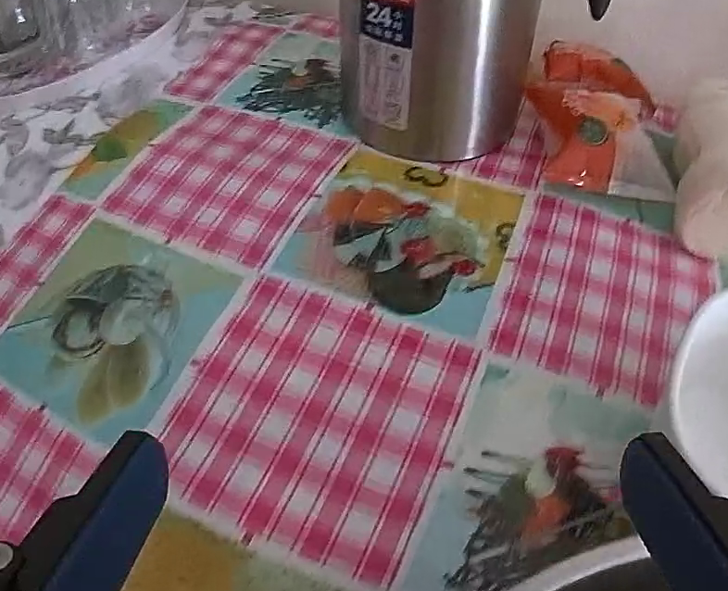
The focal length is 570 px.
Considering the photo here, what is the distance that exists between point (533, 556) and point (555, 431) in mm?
60

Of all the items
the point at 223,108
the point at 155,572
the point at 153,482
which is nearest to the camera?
the point at 153,482

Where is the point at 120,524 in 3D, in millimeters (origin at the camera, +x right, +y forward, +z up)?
(-43, 88, -40)

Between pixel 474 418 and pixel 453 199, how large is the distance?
143 millimetres

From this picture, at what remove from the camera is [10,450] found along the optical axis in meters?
0.233

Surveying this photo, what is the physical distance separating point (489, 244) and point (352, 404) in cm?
12.5

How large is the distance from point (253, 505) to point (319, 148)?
0.768ft

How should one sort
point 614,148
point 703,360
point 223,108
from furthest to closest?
point 223,108 > point 614,148 > point 703,360

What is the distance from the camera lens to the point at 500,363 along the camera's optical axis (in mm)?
268

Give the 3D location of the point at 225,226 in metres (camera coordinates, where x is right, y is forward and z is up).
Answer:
(-0.080, 0.320, 0.039)

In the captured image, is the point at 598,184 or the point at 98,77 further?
the point at 98,77

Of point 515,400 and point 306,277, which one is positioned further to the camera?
point 306,277

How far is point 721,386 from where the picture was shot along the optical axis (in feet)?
0.805

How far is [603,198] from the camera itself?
13.30 inches

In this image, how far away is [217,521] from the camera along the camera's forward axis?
0.221 metres

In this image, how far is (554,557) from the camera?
0.211 meters

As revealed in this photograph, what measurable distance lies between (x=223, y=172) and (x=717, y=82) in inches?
13.56

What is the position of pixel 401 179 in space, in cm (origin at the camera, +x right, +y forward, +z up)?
(2.3, 35.0, 7.3)

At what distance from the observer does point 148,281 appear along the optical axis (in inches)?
11.72

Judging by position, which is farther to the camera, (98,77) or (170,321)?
(98,77)

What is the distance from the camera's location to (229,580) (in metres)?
0.206

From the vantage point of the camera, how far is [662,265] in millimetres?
303

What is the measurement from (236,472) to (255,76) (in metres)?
0.314
